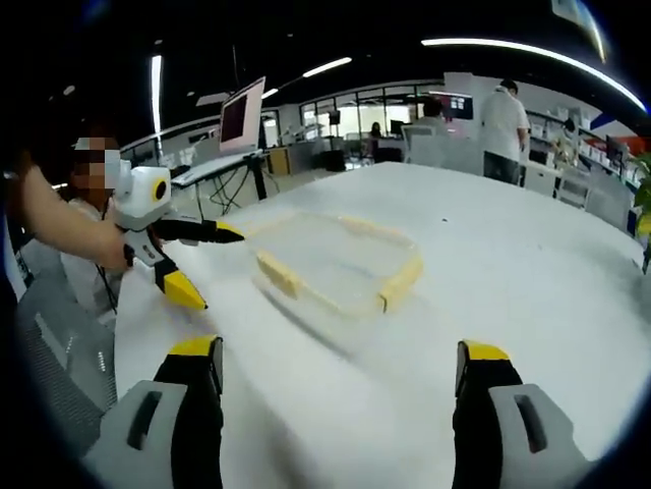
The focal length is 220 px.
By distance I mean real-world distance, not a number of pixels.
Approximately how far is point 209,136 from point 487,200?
527.6cm

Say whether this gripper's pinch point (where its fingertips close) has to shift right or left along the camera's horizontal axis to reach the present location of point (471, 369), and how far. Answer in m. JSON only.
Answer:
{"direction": "right", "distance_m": 0.049}

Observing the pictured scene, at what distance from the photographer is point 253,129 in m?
0.547

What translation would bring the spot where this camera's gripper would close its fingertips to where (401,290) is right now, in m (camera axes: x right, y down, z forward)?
(0.038, -0.024, 0.022)

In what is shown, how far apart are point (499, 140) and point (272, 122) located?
4925 millimetres

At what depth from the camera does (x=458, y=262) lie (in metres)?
0.266

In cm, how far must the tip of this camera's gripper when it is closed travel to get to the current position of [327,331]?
7.7

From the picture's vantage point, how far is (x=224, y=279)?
28.7 cm

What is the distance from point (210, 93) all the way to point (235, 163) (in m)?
4.752

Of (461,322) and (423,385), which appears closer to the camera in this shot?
(423,385)

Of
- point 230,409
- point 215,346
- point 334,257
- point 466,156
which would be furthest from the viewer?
point 466,156

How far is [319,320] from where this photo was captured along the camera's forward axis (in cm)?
21.2

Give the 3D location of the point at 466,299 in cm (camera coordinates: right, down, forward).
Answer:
(15.0, 5.7, 20.7)

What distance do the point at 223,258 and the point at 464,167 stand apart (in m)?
1.264

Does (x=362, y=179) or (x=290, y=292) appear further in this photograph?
(x=362, y=179)

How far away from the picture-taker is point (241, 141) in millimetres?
599

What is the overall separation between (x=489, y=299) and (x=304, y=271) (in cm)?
23.9

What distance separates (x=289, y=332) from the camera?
0.658ft

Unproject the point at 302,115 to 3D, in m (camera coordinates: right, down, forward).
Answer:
(-0.791, -3.393, 4.758)

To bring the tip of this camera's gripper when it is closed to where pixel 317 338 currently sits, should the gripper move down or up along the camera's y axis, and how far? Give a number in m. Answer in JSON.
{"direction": "down", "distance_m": 0.030}

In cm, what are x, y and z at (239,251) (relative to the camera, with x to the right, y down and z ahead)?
(-16.6, 0.5, 35.7)

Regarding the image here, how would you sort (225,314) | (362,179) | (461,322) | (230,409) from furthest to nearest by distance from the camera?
(362,179) → (225,314) → (461,322) → (230,409)

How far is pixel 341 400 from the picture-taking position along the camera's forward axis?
0.445 feet

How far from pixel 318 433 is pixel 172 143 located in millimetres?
5549

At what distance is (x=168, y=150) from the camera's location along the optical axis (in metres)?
3.443

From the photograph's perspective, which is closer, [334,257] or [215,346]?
[215,346]

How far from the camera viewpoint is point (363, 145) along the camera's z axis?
167.52 inches
